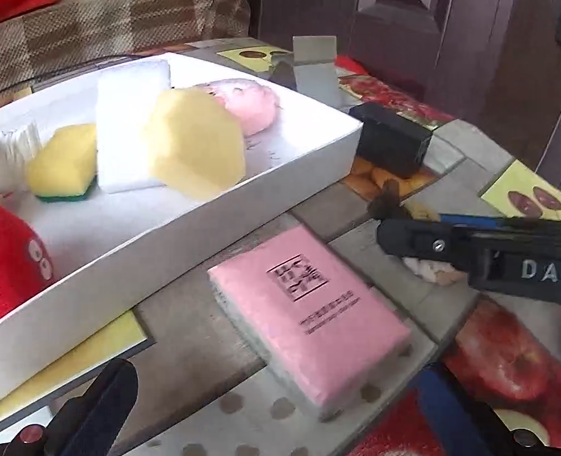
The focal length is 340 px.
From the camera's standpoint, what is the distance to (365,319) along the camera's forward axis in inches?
4.82

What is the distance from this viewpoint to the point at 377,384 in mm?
130

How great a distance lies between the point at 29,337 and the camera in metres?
0.093

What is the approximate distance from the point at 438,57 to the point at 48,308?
709mm

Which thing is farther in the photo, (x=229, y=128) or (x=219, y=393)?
(x=229, y=128)

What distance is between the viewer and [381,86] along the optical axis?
1.347ft

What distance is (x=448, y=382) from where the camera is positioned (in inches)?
3.26

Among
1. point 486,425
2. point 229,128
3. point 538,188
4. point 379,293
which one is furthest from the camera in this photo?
point 538,188

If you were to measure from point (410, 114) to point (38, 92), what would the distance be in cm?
38.1

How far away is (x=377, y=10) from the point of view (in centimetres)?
61.8

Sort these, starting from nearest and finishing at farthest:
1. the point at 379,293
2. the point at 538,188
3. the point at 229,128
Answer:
the point at 379,293
the point at 229,128
the point at 538,188

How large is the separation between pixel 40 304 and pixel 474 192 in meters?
0.303

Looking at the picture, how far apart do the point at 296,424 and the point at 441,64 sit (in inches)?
26.44

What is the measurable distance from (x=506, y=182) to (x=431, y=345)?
0.724 ft

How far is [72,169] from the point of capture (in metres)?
0.167

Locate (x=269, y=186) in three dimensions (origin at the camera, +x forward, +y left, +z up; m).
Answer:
(0.171, 0.005, 0.021)

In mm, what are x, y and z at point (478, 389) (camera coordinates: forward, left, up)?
(129, -95, -73)

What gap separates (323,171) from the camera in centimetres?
21.0

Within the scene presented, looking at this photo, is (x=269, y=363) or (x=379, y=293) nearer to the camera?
(x=269, y=363)

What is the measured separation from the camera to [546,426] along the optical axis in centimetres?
11.1

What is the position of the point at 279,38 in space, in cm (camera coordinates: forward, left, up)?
(71.2, 0.0, 44.7)

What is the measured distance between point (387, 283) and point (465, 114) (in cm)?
54.4

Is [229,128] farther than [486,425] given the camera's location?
Yes
